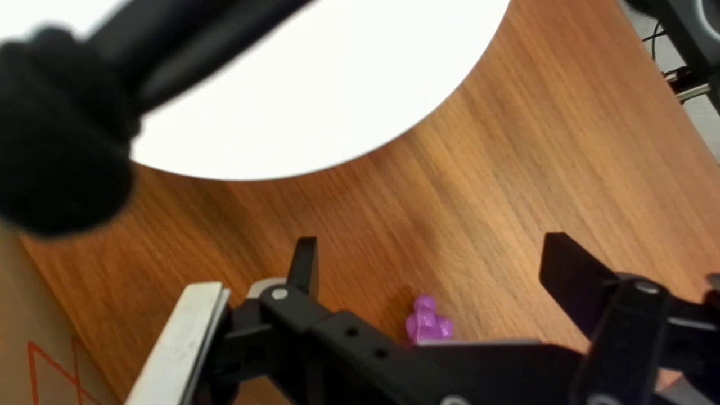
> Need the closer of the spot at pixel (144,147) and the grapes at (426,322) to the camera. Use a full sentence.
Comparing how far the spot at pixel (144,147) and the grapes at (426,322) are from the camera, the nearer is the spot at pixel (144,147).
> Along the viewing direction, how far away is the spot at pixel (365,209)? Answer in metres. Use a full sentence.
The z-distance from the camera to the spot at pixel (365,209) is 0.218 metres.
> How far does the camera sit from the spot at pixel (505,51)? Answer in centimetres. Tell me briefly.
The depth of the spot at pixel (505,51) is 23.0 centimetres.
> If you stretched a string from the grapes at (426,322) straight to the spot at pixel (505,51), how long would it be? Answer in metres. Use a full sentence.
The grapes at (426,322) and the spot at pixel (505,51) are 0.153 metres apart.
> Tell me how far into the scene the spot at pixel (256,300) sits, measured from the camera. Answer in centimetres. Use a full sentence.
From the viewpoint of this photo, the spot at pixel (256,300) is 12.1 centimetres away.
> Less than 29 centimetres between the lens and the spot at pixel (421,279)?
yep
